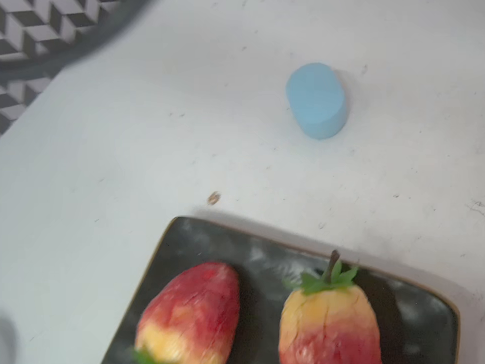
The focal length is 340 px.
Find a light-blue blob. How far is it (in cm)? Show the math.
Position in the image: (316, 102)
Edge pixels: (302, 66), (334, 135)
Span in pixels = √((334 - 302)² + (135 - 66)²) = 76 px
Real span ≈ 5.7 cm
Distance from the camera = focal length · real span / span in pixels = 340 · 5.7 / 76 = 25.5 cm
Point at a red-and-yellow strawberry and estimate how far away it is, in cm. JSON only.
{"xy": [331, 355], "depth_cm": 15.2}
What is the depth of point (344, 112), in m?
0.251
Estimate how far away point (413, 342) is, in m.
0.177
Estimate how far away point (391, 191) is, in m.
0.227
